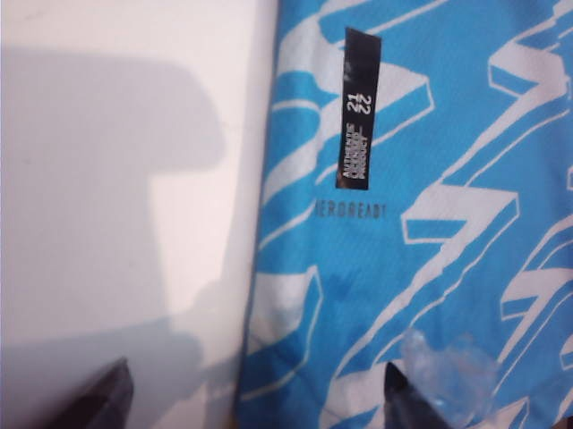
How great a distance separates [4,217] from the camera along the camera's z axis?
8.9cm

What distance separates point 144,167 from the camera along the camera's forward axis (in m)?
0.104

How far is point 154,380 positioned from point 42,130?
0.227ft

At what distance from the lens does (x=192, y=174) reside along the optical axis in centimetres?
11.1

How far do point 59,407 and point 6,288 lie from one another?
3.2 cm

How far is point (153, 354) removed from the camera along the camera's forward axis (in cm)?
11.0

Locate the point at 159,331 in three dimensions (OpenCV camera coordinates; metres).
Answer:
(-0.036, 0.031, 0.110)

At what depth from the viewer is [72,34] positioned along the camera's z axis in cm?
9.2

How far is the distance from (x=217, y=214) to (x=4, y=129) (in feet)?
0.174

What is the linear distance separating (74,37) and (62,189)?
35 mm

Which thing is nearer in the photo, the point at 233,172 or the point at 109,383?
the point at 109,383

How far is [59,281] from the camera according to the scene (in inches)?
3.74

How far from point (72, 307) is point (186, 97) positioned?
0.060 m

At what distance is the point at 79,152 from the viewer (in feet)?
0.312

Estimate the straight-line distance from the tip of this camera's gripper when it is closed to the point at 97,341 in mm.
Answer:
40

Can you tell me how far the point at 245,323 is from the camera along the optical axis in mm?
126

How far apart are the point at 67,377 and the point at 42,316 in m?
0.016

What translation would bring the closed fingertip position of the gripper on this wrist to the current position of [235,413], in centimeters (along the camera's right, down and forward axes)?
(-0.9, 2.4, 3.2)

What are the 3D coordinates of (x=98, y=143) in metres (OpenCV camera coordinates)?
(-0.046, -0.017, 0.097)

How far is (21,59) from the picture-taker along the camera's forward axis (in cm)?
8.7

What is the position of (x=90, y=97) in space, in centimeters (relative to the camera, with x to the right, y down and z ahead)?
(-4.7, -2.8, 9.5)
